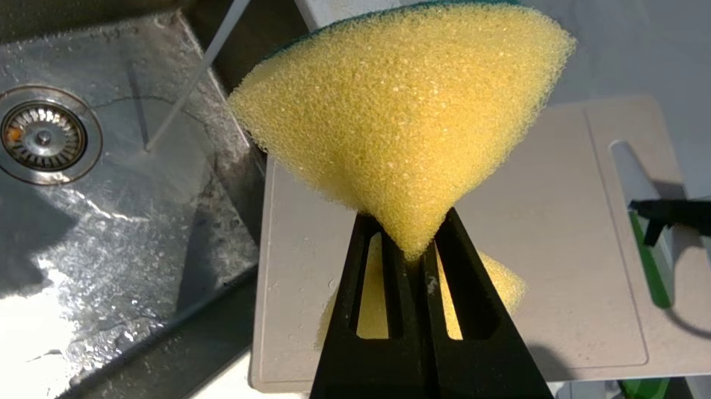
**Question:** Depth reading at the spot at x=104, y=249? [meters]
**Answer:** 0.573 meters

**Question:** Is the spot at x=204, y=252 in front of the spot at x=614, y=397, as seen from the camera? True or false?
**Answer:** true

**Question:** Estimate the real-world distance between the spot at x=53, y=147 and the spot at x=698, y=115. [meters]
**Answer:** 0.730 meters

